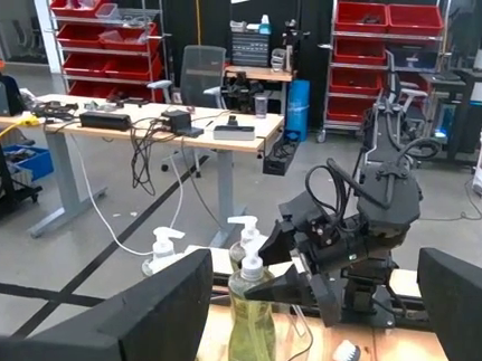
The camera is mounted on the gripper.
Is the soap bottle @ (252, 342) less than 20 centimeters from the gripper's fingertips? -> no
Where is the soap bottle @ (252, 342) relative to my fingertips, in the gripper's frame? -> left: 5.6 centimeters, then down: 28.3 centimeters, then forward: 29.5 centimeters
